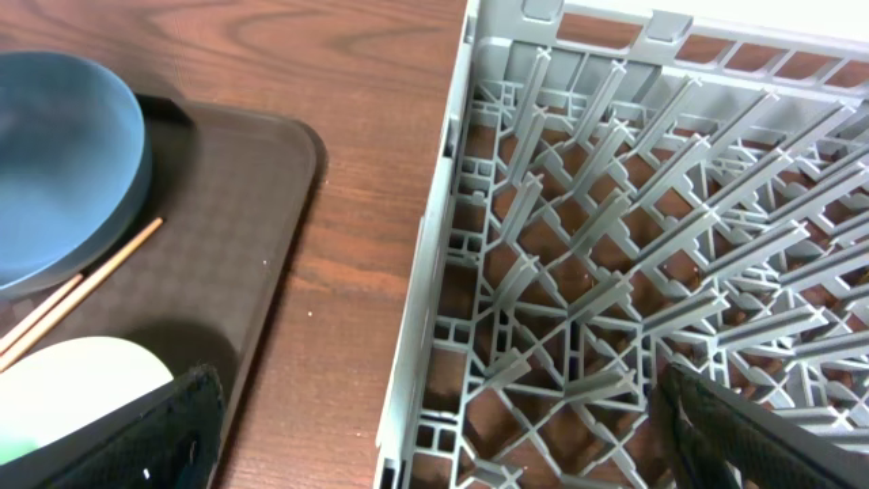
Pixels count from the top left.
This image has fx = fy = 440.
### how much further forward from fingertips to the chopstick at <56, 313>
Tell me briefly.
6.9 inches more.

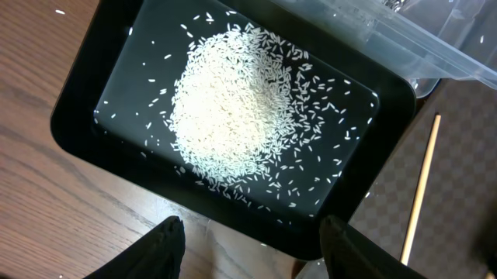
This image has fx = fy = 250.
### how much further forward from fingertips to the chopstick at <429, 155>
Tell me briefly.
6.5 inches more.

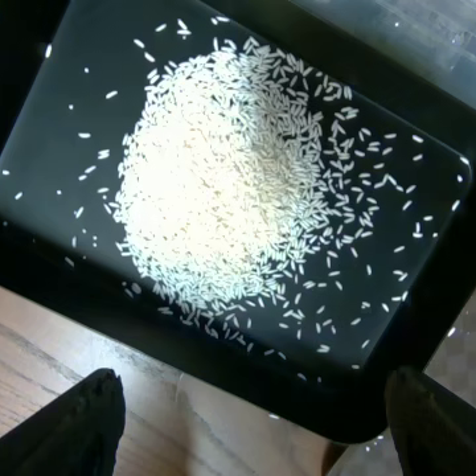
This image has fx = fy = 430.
### how much further forward from fingertips to the black tray at <5, 242>
Tell me briefly.
5.9 inches more.

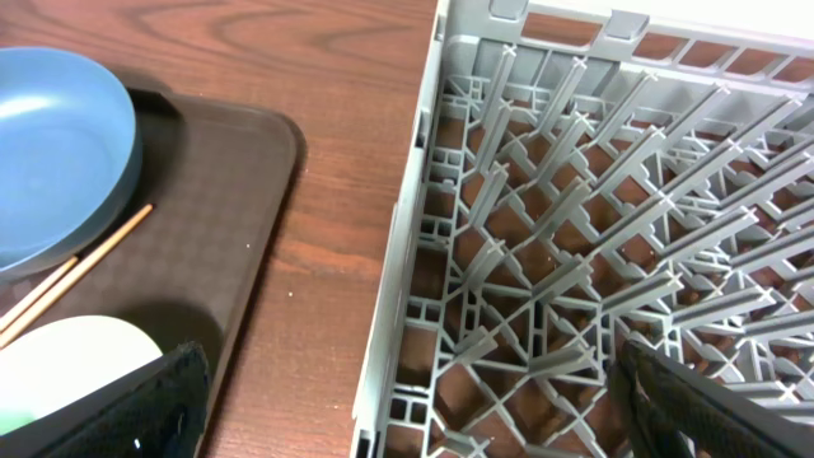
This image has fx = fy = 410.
### how much further forward from fingertips to the chopstick at <52, 294>
Tell me briefly.
6.9 inches more.

